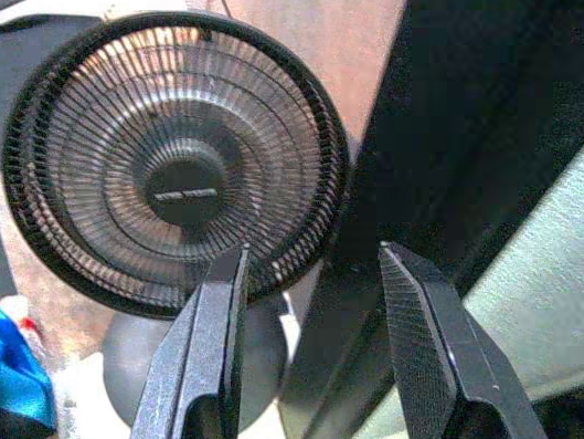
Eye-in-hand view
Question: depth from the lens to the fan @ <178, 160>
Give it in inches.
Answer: About 17.8in

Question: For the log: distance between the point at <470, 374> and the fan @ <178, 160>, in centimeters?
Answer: About 41.5cm

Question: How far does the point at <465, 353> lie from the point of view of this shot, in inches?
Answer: About 3.0in

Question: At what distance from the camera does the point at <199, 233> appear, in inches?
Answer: About 19.6in

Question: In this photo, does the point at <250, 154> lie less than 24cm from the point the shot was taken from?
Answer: No

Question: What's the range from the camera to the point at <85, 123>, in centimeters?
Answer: About 41.9cm

